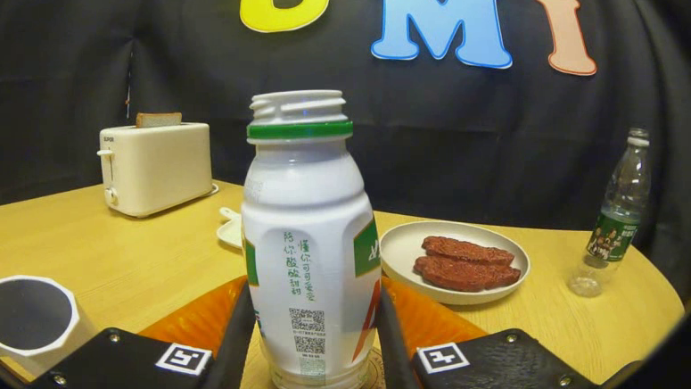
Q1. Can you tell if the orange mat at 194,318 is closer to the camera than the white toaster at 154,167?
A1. yes

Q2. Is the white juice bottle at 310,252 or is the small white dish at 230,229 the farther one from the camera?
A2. small white dish

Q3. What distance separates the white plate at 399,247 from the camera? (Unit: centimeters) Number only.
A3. 37.5

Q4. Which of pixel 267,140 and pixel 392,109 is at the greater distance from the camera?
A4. pixel 392,109

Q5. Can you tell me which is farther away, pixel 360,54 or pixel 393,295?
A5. pixel 360,54

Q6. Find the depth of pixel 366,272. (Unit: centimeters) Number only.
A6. 10.2

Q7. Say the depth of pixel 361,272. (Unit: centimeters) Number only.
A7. 10.0

